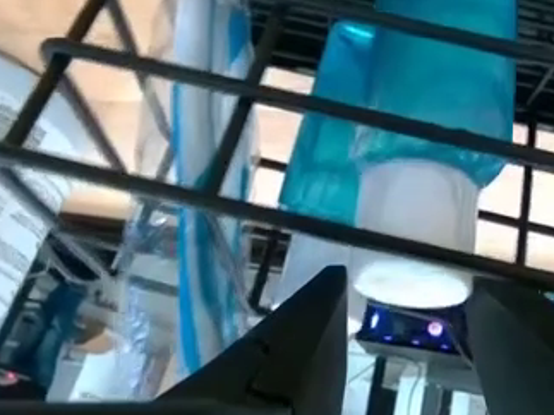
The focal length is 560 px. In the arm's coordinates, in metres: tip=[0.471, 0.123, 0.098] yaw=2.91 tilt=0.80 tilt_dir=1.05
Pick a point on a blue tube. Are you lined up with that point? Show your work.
Blue tube: pixel (390, 96)
Going straight down, the gripper lands at: (403, 284)
Offset right in the image ≈ -0.013 m
Offset up in the image ≈ 0.014 m
Image right, in the arm's axes = (cos(yaw), sin(yaw)) = (cos(2.91), sin(2.91)) = (-0.973, 0.230)
Image up, in the arm's axes = (-sin(yaw), cos(yaw)) = (-0.230, -0.973)
Move = offset right × image right + offset up × image up = -0.013 × (-0.973, 0.230) + 0.014 × (-0.230, -0.973) = (0.009, -0.017) m
Goal = tip + move = (0.471, 0.123) + (0.009, -0.017) = (0.480, 0.106) m
Distance to move = √(0.009² + (-0.017)²) = 0.019 m
Lined up (within 0.02 m)? 0.019 < 0.02, so yes
